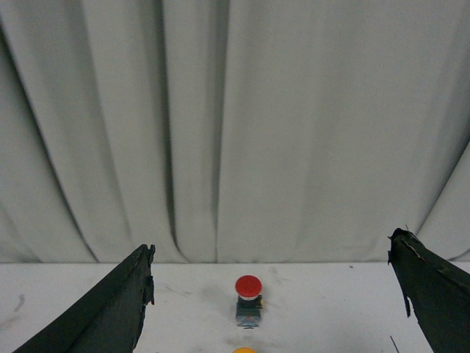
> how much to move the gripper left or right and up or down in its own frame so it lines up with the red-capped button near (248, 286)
Right 10 mm / down 268 mm.
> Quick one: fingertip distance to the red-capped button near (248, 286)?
339 mm.
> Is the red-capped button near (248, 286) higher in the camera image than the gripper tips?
No.
